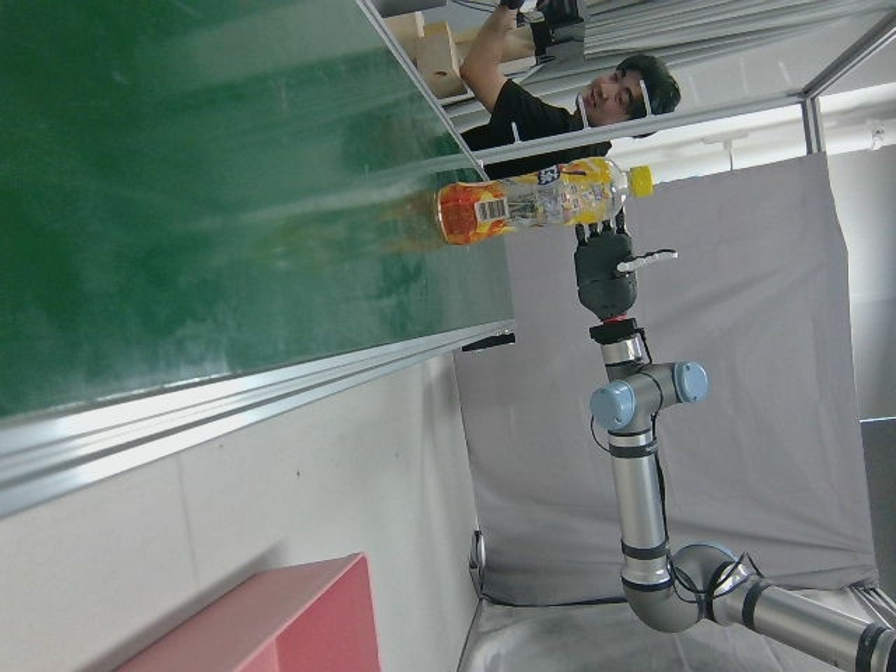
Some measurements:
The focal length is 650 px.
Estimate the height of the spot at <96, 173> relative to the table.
Approximately 0.0 centimeters.
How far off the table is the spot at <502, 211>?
Approximately 6.3 centimeters.
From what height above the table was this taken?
Approximately 11.9 centimeters.
